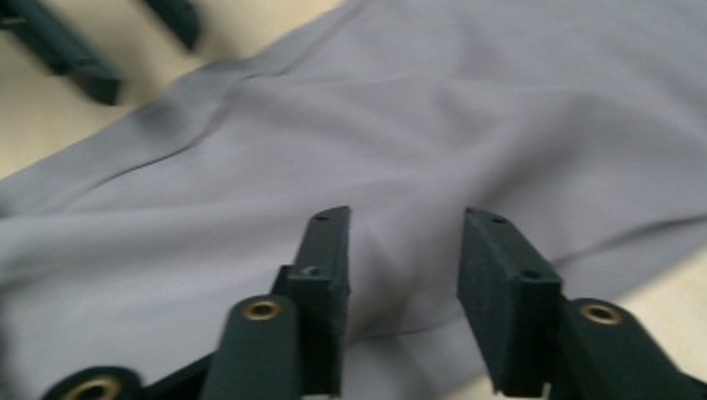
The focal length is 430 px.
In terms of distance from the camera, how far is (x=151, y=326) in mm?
151

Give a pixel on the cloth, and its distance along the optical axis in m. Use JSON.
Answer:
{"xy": [496, 100], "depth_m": 0.196}

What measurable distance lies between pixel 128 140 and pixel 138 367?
113 mm

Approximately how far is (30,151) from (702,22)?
0.342 metres

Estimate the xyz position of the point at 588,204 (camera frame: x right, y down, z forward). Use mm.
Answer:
(90, 2, 159)

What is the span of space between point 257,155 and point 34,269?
0.099 meters

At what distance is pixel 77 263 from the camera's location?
0.170m

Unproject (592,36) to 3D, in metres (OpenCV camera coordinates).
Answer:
(0.123, -0.084, 0.216)

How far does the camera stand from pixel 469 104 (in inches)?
7.74

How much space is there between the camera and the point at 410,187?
0.172 m

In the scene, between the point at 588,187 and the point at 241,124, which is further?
the point at 241,124

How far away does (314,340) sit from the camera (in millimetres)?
74

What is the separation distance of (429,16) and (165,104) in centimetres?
15.0

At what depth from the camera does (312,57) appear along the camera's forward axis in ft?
0.752

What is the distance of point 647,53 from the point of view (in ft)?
0.669

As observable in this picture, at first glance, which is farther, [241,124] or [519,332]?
[241,124]

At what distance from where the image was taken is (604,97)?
19.0 cm

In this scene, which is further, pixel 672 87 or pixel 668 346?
pixel 672 87
